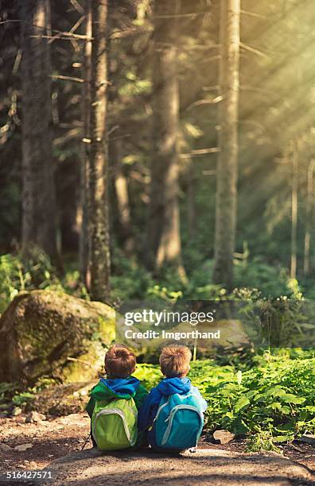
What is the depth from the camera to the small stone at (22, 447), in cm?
792.6
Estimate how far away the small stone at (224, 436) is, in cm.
741.0
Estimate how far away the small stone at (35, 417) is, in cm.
889.8
